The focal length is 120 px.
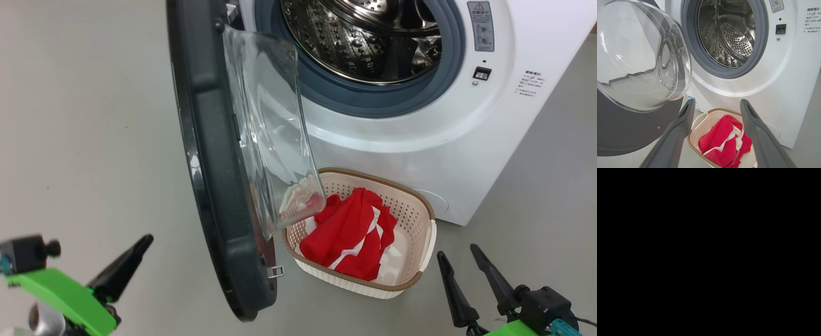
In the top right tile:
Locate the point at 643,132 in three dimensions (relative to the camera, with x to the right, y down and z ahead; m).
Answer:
(-0.151, 0.111, 0.269)

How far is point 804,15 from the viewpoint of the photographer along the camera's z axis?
215 millimetres

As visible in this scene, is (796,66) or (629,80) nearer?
(629,80)

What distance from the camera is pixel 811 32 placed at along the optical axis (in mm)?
222

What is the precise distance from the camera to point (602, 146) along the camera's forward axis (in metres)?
0.197

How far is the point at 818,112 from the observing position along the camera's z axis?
21.89 inches

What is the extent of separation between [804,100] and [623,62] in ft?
1.440

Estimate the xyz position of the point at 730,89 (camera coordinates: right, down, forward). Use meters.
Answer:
(0.093, 0.025, 0.489)

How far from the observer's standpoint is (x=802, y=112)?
328 millimetres

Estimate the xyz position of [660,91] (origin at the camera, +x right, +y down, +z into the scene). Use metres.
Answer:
(-0.117, 0.018, 0.282)

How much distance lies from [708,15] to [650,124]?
1.922 ft

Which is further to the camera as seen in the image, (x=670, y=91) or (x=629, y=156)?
(x=629, y=156)

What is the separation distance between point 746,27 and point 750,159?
645 millimetres

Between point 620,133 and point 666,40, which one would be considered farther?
point 666,40

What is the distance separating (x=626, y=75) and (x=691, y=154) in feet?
1.573

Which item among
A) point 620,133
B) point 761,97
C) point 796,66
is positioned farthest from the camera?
point 761,97

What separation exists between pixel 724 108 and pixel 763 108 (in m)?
0.194

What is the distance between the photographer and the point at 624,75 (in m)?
0.216

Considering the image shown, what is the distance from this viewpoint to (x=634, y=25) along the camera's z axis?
22.8 centimetres

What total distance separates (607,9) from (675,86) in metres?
0.200

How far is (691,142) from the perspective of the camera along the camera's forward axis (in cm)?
45.2

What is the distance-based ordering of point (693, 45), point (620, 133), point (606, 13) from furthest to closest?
point (693, 45) → point (620, 133) → point (606, 13)

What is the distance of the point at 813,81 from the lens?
0.877 ft
